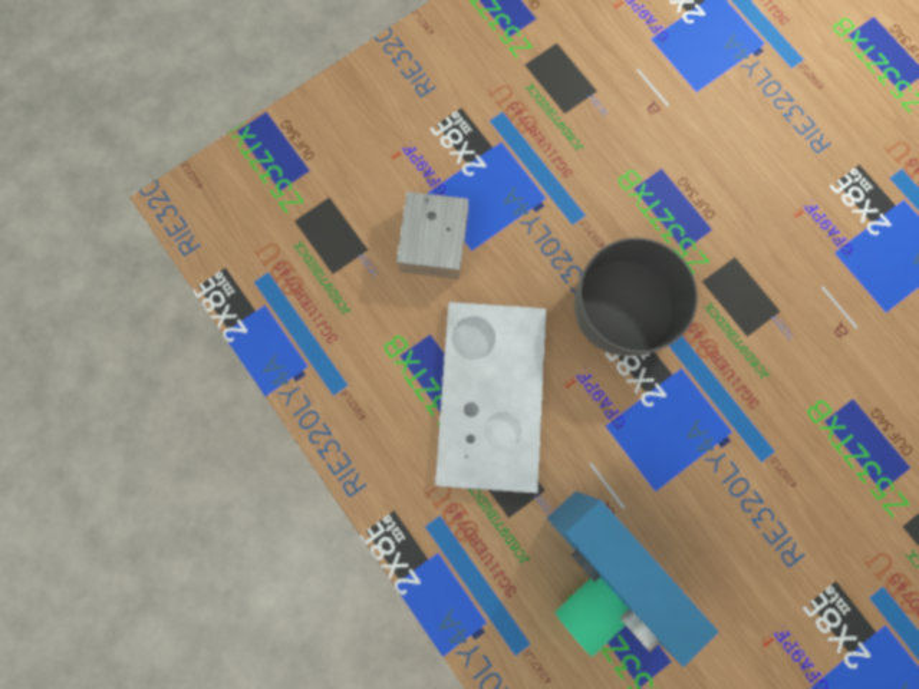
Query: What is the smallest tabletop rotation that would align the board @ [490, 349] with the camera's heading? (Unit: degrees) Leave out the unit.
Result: 4
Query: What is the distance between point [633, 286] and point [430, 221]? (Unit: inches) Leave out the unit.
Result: 9
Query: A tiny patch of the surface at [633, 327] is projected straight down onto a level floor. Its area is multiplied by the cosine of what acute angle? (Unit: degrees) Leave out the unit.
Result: 0
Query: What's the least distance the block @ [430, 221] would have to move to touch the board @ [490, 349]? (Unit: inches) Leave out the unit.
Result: 1
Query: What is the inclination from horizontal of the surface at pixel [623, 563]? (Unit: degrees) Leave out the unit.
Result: 0
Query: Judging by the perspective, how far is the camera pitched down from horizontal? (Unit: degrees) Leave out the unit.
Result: 81
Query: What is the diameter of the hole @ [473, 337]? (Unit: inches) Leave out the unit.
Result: 2
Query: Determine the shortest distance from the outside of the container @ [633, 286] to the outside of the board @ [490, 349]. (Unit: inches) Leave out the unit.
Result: 1
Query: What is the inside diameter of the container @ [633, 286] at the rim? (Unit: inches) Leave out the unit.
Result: 4
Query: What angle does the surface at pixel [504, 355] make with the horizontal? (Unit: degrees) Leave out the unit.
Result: 0
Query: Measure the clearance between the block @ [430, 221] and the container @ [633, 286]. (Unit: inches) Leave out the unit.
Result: 5
